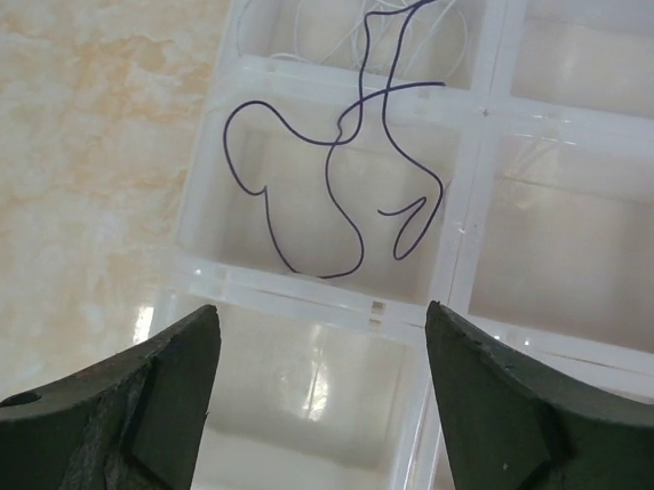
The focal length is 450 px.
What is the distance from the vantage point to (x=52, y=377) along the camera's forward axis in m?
0.34

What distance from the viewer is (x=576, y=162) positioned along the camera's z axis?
0.26m

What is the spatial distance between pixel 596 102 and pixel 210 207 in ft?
0.92

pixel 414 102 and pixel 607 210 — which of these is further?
pixel 607 210

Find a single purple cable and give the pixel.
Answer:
[329,179]

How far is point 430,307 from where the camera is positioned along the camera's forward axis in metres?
0.14

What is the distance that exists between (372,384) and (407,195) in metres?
0.14

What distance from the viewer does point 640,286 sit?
29.8 centimetres

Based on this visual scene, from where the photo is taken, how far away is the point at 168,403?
9.9 cm

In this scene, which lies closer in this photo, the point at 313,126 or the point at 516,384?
the point at 516,384

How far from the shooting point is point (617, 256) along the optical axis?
301 millimetres

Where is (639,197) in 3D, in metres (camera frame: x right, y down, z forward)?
(0.206, -0.032, 0.289)

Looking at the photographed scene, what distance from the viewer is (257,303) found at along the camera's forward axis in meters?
0.25

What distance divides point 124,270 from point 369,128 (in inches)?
8.30

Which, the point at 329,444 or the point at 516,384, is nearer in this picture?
the point at 516,384

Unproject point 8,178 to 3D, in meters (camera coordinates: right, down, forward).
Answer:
(-0.253, -0.053, 0.357)

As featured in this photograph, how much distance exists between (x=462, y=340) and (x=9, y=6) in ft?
1.48

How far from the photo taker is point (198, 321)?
4.83 inches

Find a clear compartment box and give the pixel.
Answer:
[313,287]
